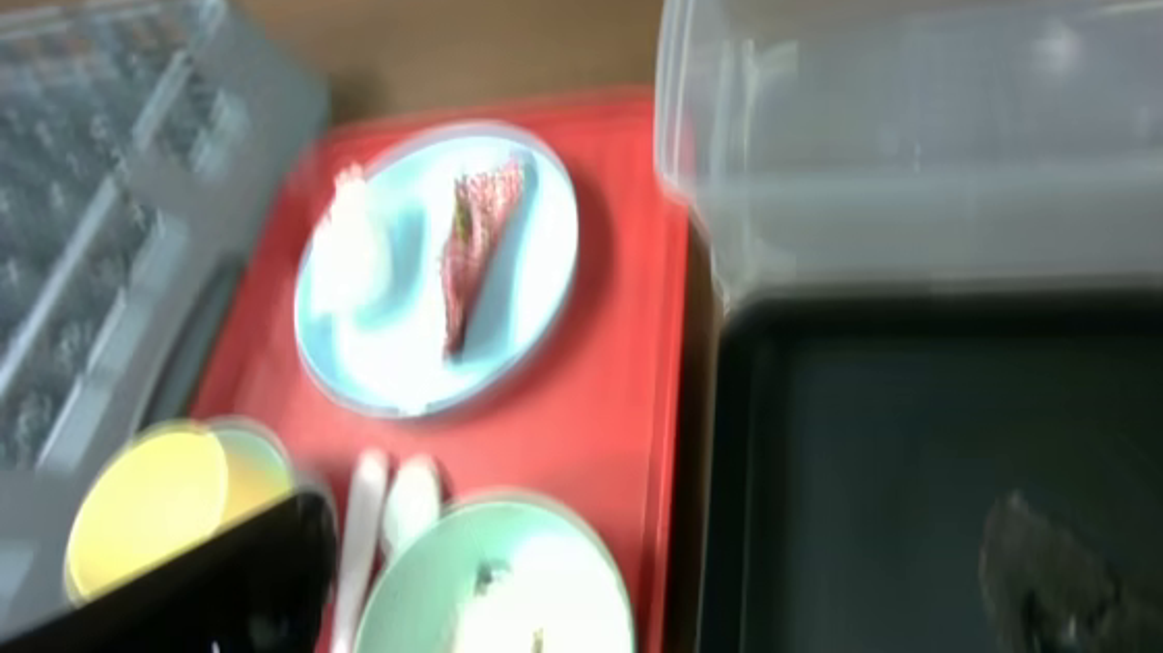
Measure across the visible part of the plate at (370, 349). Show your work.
Real size ≈ 18.5 cm
Opposite edges: (334, 397), (546, 147)
Apparent size = √((546 - 334)² + (397 - 147)²) = 328 px
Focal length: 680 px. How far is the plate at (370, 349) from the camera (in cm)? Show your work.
Depth = focal length · real size / apparent size = 680 · 18.5 / 328 = 38.4 cm
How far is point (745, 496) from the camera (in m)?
0.302
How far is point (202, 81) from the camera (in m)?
0.420
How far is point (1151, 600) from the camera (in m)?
0.064
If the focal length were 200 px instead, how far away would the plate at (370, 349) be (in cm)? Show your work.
Depth = focal length · real size / apparent size = 200 · 18.5 / 328 = 11.3 cm
